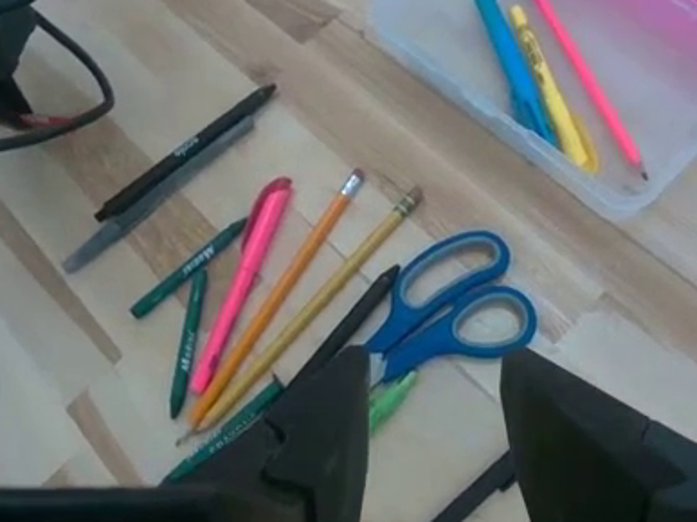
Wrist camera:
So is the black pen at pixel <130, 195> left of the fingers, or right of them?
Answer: left
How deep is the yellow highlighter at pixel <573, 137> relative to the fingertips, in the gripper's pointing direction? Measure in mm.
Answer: 253 mm
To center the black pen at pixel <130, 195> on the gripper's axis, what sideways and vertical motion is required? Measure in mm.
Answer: left by 172 mm, down by 32 mm
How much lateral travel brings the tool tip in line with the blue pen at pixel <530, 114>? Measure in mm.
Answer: right by 80 mm
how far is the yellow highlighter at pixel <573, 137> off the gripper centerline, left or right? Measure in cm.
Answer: right by 10.3 cm
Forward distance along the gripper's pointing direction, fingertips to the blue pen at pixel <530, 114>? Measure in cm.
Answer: 26.9 cm
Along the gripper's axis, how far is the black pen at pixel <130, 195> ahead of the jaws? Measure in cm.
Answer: 27.1 cm
